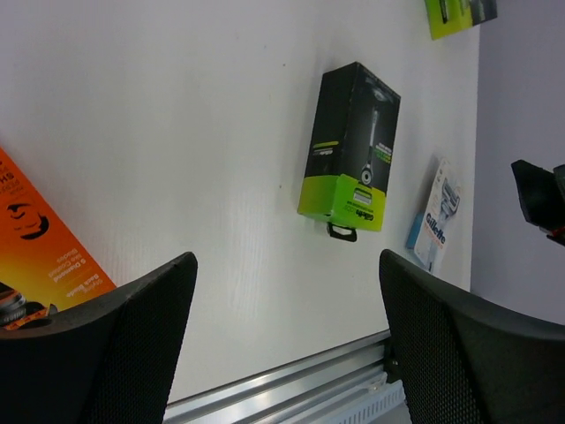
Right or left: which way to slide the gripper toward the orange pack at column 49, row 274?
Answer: Left
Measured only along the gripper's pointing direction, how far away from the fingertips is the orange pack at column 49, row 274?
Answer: Roughly 3.4 centimeters
